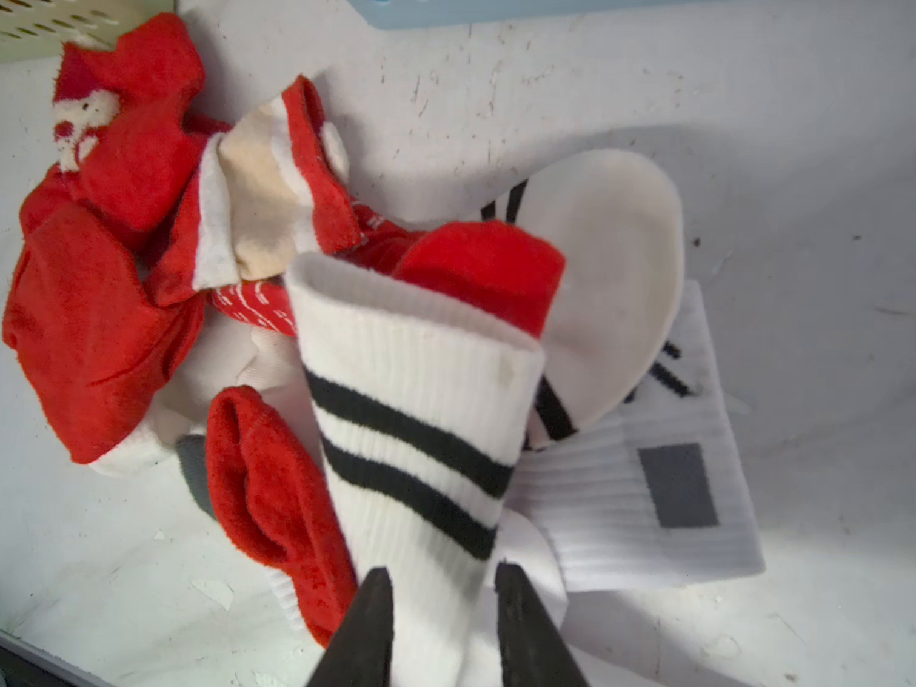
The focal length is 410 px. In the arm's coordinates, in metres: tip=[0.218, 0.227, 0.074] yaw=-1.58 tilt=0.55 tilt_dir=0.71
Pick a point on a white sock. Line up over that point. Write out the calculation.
White sock: pixel (409, 420)
Spot straight below the gripper: (489, 517)
Offset right in the image ~ -0.007 m
Offset up in the image ~ 0.037 m
Image right, in the arm's axes = (cos(yaw), sin(yaw)) = (cos(-1.58), sin(-1.58)) = (-0.009, -1.000)
Image up, in the arm's axes = (-sin(yaw), cos(yaw)) = (1.000, -0.009)
Move = offset right * image right + offset up * image up = -0.007 * (-0.009, -1.000) + 0.037 * (1.000, -0.009) = (0.037, 0.007) m
Target = tip + move = (0.218, 0.227) + (0.037, 0.007) = (0.255, 0.234) m
Distance to move = sqrt(0.037**2 + 0.007**2) = 0.038 m
Lined up before the move (within 0.02 m)? 0.038 >= 0.02, so no
